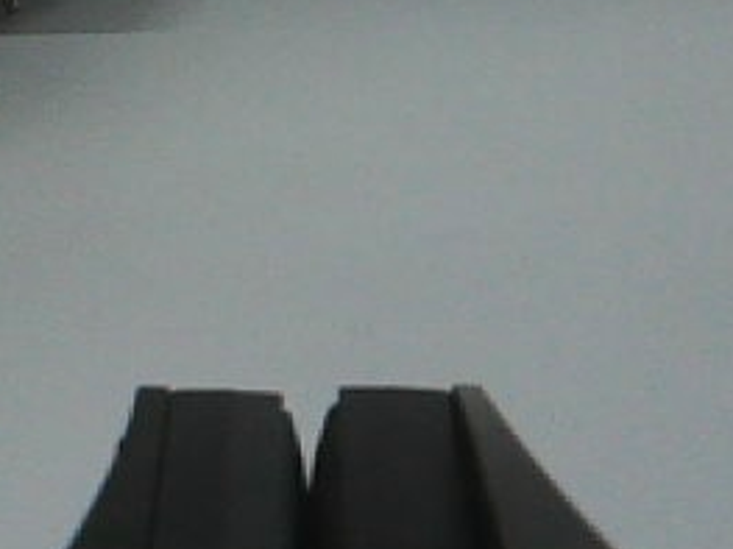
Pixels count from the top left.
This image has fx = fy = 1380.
(1) Which is at a greater distance from the camera, the spot at pixel <104, 388> or the spot at pixel <338, 137>?
Solution: the spot at pixel <338, 137>
(2) depth of the spot at pixel <82, 307>
Use feet.
Solution: 5.2 feet
(3) Order the spot at pixel <642, 519> and the spot at pixel <447, 288> by distance to the camera: which is closest?
Solution: the spot at pixel <642, 519>
